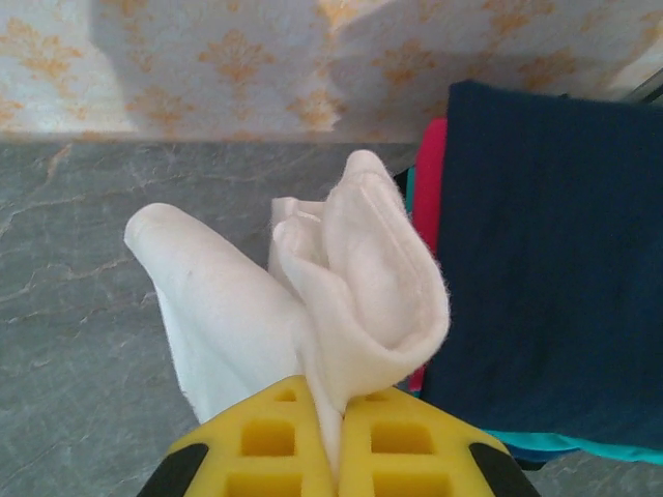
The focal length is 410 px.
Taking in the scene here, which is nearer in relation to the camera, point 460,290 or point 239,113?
point 460,290

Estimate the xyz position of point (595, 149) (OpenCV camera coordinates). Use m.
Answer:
(0.147, -0.054, 0.228)

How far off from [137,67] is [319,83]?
0.490 feet

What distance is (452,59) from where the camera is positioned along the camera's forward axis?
352 millimetres

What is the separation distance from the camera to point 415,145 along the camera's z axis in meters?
0.45

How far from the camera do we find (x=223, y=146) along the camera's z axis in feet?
1.33

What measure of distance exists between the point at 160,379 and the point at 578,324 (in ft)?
1.00

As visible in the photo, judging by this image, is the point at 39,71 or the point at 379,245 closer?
the point at 379,245

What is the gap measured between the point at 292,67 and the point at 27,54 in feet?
0.64

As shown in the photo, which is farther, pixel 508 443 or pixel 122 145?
pixel 122 145

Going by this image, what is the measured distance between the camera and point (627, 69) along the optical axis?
0.39 metres

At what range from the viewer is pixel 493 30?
0.33 metres

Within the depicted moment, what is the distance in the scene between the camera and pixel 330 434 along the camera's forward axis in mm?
66

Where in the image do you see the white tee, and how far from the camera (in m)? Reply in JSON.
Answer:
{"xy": [352, 291], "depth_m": 0.088}

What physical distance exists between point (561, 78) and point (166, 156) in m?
0.39

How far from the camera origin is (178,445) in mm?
63

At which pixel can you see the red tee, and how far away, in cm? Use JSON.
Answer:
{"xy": [432, 155], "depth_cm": 29.5}

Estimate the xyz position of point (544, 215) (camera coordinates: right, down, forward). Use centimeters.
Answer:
(11.9, -1.7, 23.0)

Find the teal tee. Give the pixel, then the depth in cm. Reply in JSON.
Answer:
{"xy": [591, 447], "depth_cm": 26.6}

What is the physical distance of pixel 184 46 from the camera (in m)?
0.30

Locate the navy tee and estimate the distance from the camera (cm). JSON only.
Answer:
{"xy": [539, 238], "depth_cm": 23.0}
